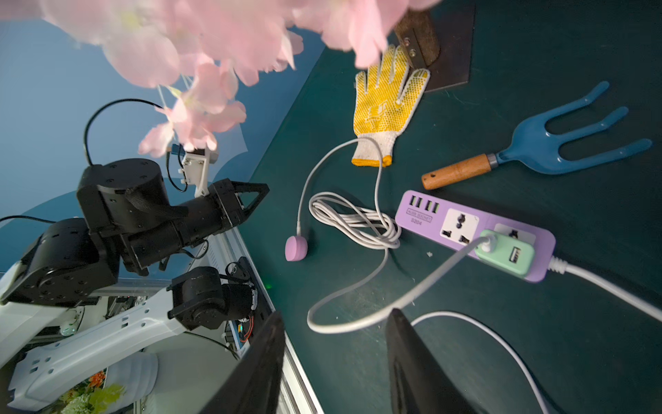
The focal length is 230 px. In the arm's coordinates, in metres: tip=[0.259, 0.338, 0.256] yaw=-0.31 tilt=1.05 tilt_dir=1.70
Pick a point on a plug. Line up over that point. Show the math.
Plug: pixel (504, 252)
Going straight down, the gripper lands at: (457, 318)
Gap right in the image ~ 0.062 m
Gap up in the image ~ 0.050 m
Image right, in the arm's axes = (cos(yaw), sin(yaw)) = (cos(-0.31), sin(-0.31)) = (0.952, -0.305)
Image up, in the arm's axes = (-sin(yaw), cos(yaw)) = (0.305, 0.952)
Move = gap right * image right + gap up * image up = 0.062 * (0.952, -0.305) + 0.050 * (0.305, 0.952) = (0.074, 0.029) m
Target = tip + move = (0.259, 0.338) + (0.074, 0.029) = (0.333, 0.367) m
Distance to move = sqrt(0.074**2 + 0.029**2) = 0.079 m
Lined up to begin with (within 0.02 m)? 0.079 >= 0.02, so no
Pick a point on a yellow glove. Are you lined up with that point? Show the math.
Yellow glove: pixel (387, 104)
Going straight down, the gripper lands at: (457, 318)
Gap right in the image ~ -0.045 m
Gap up in the image ~ 0.317 m
Image right, in the arm's axes = (cos(yaw), sin(yaw)) = (cos(-0.31), sin(-0.31)) = (0.952, -0.305)
Image up, in the arm's axes = (-sin(yaw), cos(yaw)) = (0.305, 0.952)
Move = gap right * image right + gap up * image up = -0.045 * (0.952, -0.305) + 0.317 * (0.305, 0.952) = (0.054, 0.316) m
Target = tip + move = (0.259, 0.338) + (0.054, 0.316) = (0.313, 0.654) m
Distance to move = sqrt(0.054**2 + 0.316**2) = 0.321 m
Lined up (within 0.02 m)? 0.321 >= 0.02, so no
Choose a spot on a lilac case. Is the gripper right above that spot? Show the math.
Lilac case: pixel (442, 220)
Going straight down, the gripper lands at: (457, 318)
Gap right in the image ~ 0.010 m, ignoring height (the point only appears left of the landing spot because of the viewpoint)
Gap up in the image ~ 0.100 m
Image right, in the arm's axes = (cos(yaw), sin(yaw)) = (cos(-0.31), sin(-0.31)) = (0.952, -0.305)
Image up, in the arm's axes = (-sin(yaw), cos(yaw)) = (0.305, 0.952)
Move = gap right * image right + gap up * image up = 0.010 * (0.952, -0.305) + 0.100 * (0.305, 0.952) = (0.040, 0.092) m
Target = tip + move = (0.259, 0.338) + (0.040, 0.092) = (0.299, 0.430) m
Distance to move = sqrt(0.040**2 + 0.092**2) = 0.100 m
Lined up (within 0.02 m)? 0.100 >= 0.02, so no
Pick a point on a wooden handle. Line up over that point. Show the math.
Wooden handle: pixel (472, 167)
Going straight down, the gripper lands at: (457, 318)
Gap right in the image ~ 0.054 m
Gap up in the image ~ 0.158 m
Image right, in the arm's axes = (cos(yaw), sin(yaw)) = (cos(-0.31), sin(-0.31)) = (0.952, -0.305)
Image up, in the arm's axes = (-sin(yaw), cos(yaw)) = (0.305, 0.952)
Move = gap right * image right + gap up * image up = 0.054 * (0.952, -0.305) + 0.158 * (0.305, 0.952) = (0.100, 0.134) m
Target = tip + move = (0.259, 0.338) + (0.100, 0.134) = (0.359, 0.472) m
Distance to move = sqrt(0.100**2 + 0.134**2) = 0.167 m
Lined up to begin with (within 0.02 m)? 0.167 >= 0.02, so no
